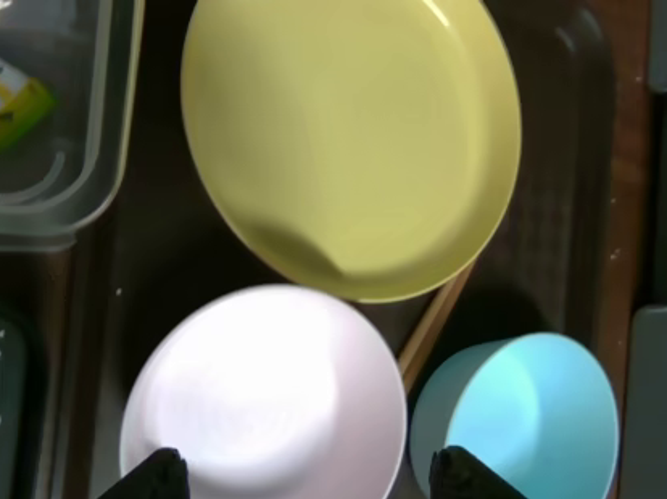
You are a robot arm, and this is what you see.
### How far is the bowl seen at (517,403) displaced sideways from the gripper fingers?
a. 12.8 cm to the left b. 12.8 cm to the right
b

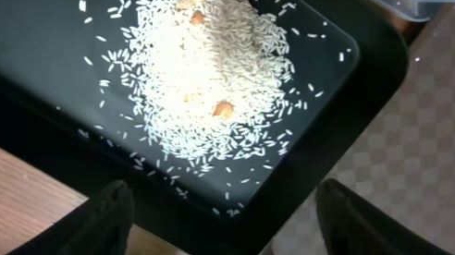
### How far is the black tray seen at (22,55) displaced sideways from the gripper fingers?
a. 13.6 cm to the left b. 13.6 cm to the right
a

